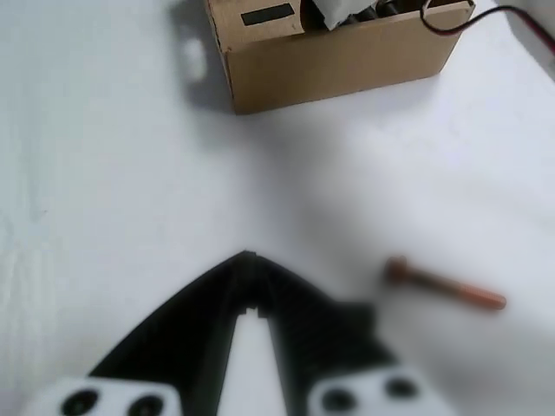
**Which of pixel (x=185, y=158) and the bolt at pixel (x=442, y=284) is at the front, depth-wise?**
In the depth comparison of pixel (x=185, y=158) and the bolt at pixel (x=442, y=284), the closer one is the bolt at pixel (x=442, y=284).

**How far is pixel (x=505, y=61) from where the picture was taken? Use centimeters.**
The range from the camera to pixel (x=505, y=61) is 35.3 cm.

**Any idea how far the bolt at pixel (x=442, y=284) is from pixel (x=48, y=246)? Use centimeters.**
The Euclidean distance from the bolt at pixel (x=442, y=284) to pixel (x=48, y=246) measures 26.2 cm.

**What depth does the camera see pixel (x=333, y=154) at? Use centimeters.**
The range from the camera to pixel (x=333, y=154) is 30.6 cm.

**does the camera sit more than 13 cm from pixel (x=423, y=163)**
yes

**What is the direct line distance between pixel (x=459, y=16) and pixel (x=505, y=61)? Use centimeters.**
The actual distance between pixel (x=459, y=16) and pixel (x=505, y=61) is close to 9.4 cm.

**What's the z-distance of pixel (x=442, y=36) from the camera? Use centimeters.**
The camera is separated from pixel (x=442, y=36) by 30.5 cm.

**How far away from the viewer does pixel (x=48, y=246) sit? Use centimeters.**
Pixel (x=48, y=246) sits 27.1 cm from the camera.

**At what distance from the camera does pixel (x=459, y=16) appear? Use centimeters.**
The image puts pixel (x=459, y=16) at a depth of 29.1 cm.

